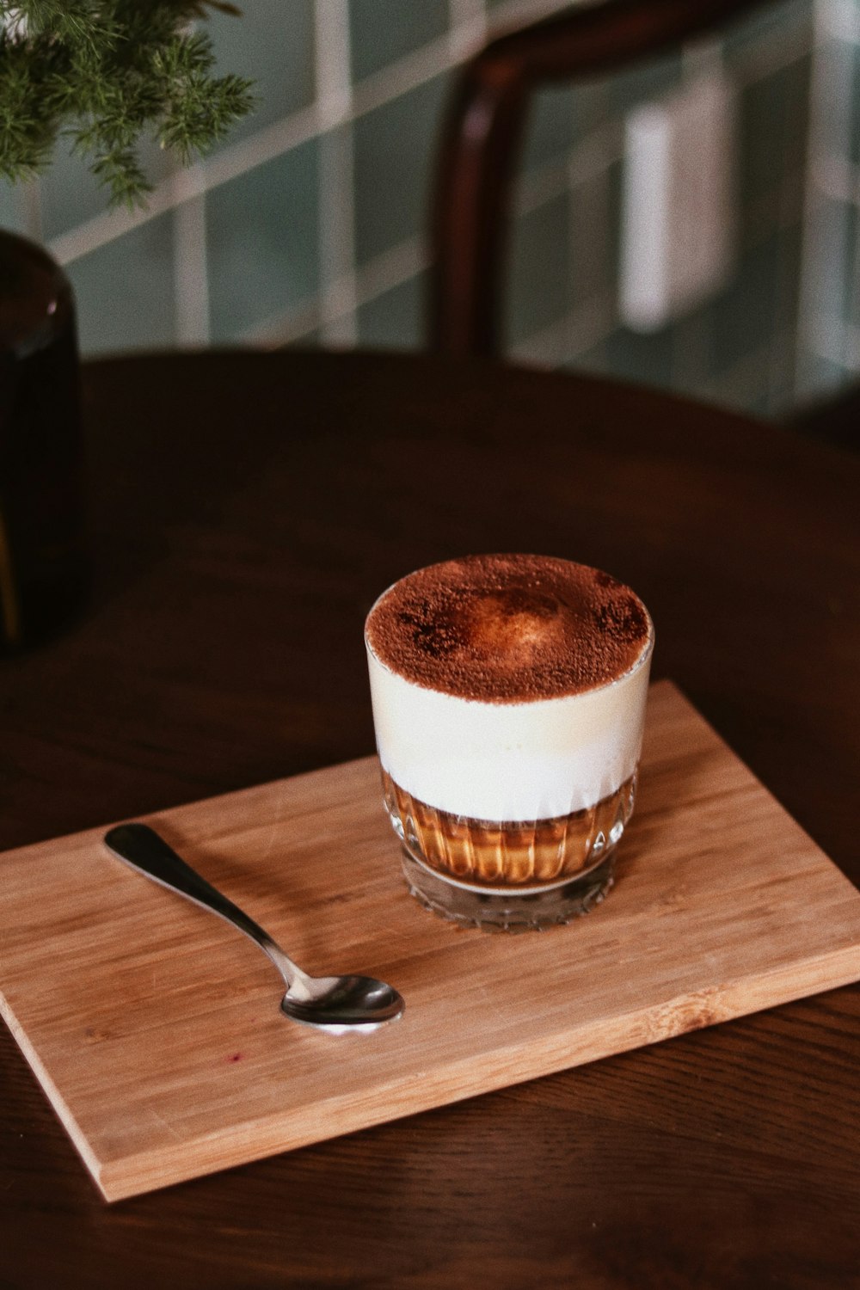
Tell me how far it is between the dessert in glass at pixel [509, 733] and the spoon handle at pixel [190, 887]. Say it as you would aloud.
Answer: one hundred eleven millimetres
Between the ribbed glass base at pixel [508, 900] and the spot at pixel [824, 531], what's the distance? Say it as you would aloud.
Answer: two hundred sixty-two millimetres
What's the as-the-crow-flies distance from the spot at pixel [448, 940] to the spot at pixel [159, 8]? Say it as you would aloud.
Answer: three hundred six millimetres
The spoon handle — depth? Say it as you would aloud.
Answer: seven hundred four millimetres
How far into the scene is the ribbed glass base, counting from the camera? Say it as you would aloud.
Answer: seven hundred four millimetres
